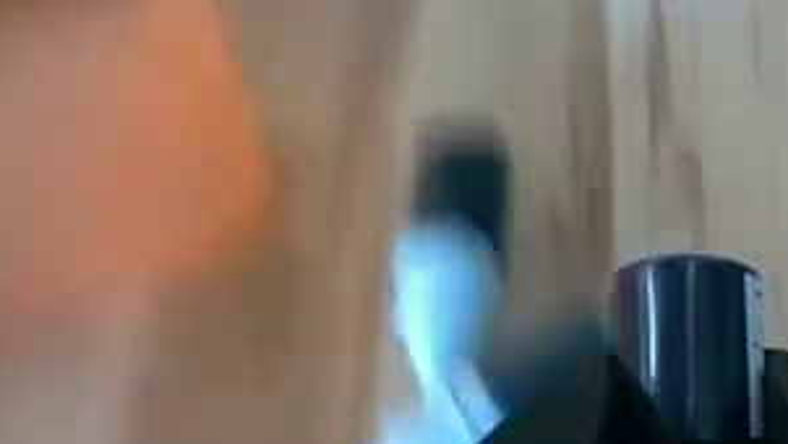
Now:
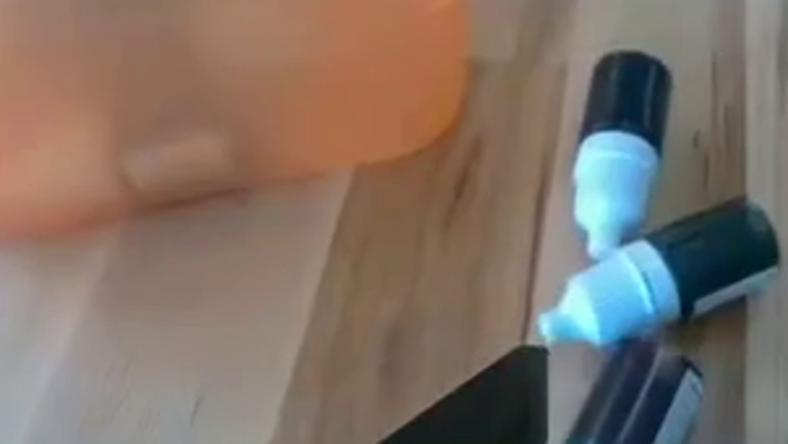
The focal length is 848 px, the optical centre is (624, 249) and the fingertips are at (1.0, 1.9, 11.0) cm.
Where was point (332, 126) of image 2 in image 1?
[114, 250]
